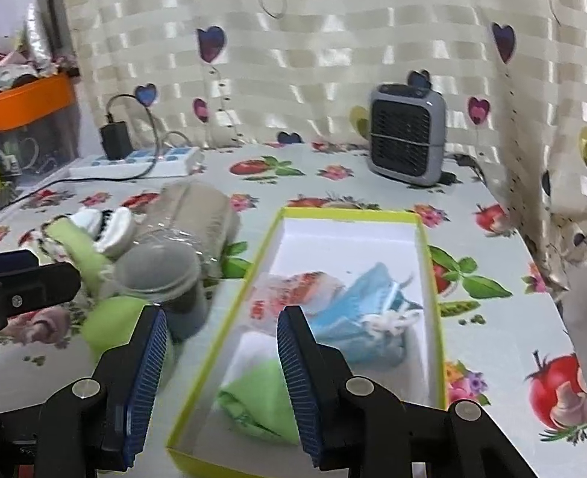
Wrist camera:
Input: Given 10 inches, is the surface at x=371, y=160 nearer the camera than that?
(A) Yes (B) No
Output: (B) No
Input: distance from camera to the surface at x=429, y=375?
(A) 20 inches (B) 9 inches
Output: (B) 9 inches
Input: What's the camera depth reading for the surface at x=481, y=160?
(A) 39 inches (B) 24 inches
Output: (B) 24 inches
